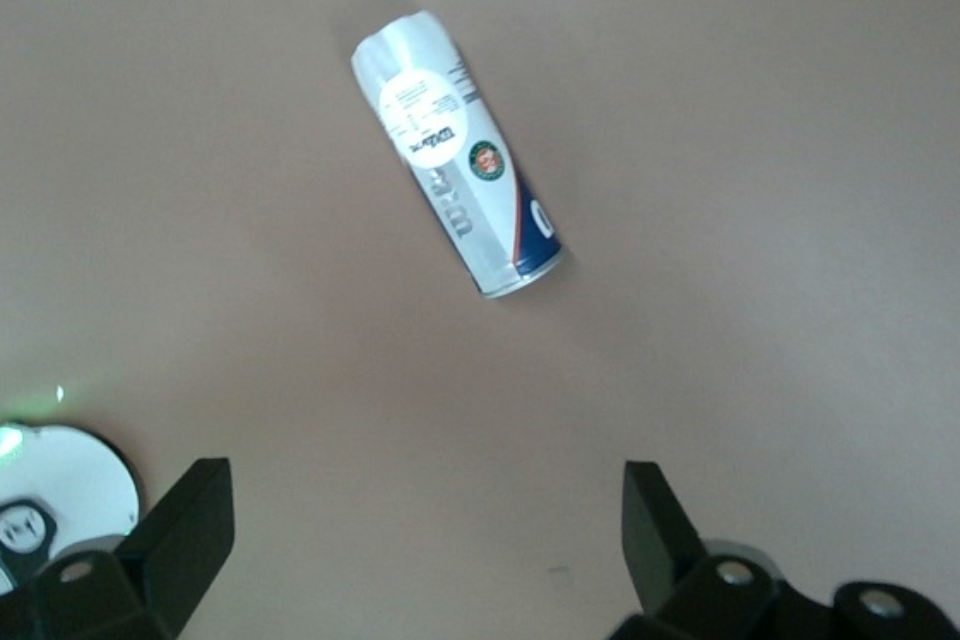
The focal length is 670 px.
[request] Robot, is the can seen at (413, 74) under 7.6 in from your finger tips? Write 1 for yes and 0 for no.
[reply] 0
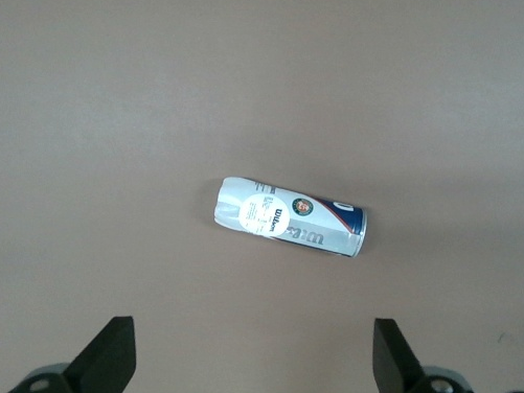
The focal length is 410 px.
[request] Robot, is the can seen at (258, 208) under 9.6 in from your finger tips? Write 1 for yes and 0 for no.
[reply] 0
